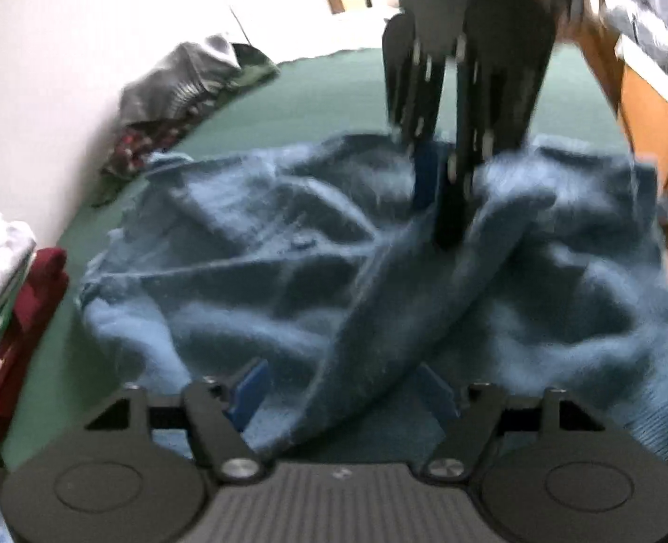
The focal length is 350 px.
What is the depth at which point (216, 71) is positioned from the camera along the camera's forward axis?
0.50 meters

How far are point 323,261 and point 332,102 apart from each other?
27.1 cm

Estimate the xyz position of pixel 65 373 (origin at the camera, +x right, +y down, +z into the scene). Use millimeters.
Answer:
(-277, 101, 272)

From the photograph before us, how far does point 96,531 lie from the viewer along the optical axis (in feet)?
0.11

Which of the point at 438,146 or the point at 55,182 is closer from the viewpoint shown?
the point at 438,146

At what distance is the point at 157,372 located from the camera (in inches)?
8.01

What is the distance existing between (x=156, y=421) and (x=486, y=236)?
0.17 metres

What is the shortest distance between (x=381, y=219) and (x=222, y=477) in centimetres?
19.6

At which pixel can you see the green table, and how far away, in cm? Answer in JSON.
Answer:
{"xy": [315, 90], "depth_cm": 43.5}

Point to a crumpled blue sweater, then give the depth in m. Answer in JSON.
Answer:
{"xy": [287, 268], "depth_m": 0.221}

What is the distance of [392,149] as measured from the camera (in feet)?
0.85

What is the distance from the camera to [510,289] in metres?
0.18

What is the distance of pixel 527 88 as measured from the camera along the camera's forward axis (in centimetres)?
12.4

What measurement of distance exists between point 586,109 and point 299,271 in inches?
13.41

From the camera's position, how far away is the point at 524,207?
0.17m

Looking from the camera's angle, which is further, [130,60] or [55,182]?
[130,60]

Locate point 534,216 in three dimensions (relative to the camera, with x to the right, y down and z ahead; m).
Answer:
(0.113, -0.032, 0.176)

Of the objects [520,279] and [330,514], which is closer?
[330,514]

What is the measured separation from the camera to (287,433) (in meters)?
0.17
